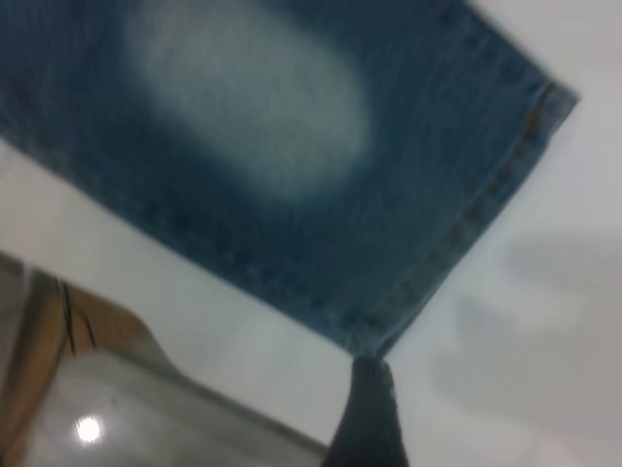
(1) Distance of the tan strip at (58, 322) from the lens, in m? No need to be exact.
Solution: Around 0.40 m.
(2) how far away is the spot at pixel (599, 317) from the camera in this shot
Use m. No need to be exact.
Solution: Around 0.32 m.
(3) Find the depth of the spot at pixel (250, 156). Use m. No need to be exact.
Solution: Around 0.36 m.
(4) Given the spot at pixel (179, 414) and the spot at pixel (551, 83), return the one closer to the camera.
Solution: The spot at pixel (551, 83).
